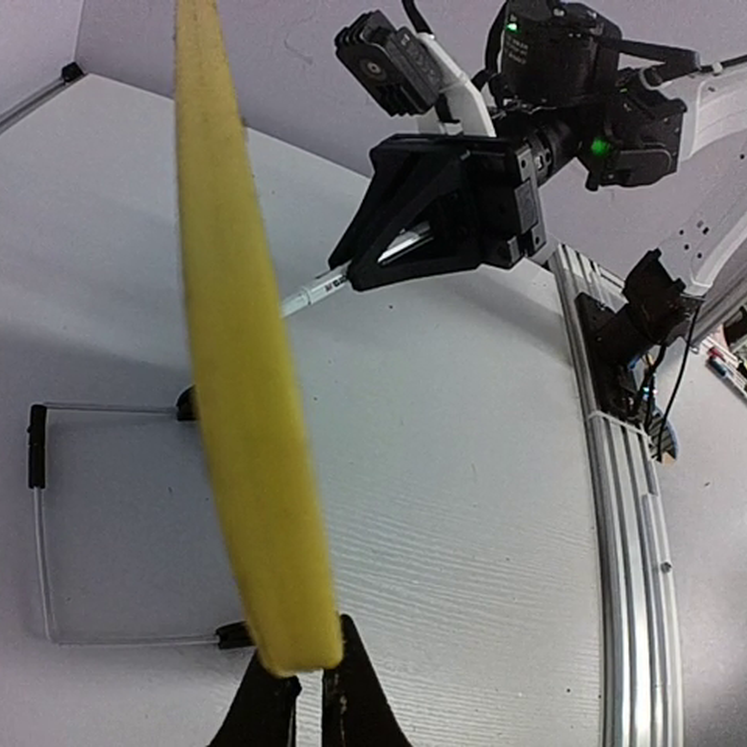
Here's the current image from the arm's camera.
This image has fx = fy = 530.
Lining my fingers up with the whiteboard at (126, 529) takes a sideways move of 0.116 m to the left.
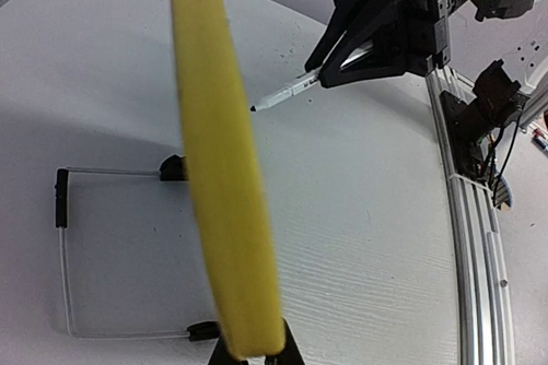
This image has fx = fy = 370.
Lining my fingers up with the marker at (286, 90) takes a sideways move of 0.016 m to the right.
